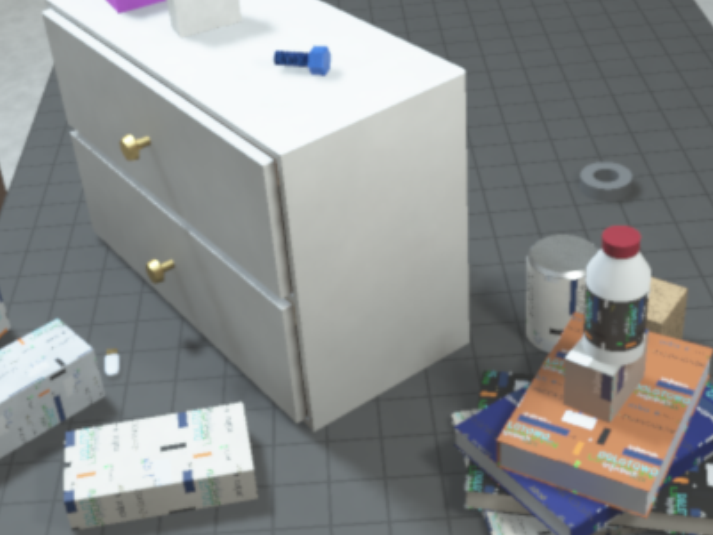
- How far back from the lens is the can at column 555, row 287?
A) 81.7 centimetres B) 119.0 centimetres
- B
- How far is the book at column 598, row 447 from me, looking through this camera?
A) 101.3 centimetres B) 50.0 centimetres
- A
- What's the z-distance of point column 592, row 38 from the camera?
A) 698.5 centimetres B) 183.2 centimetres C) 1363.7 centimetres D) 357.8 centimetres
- B
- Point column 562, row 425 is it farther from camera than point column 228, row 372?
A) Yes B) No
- B
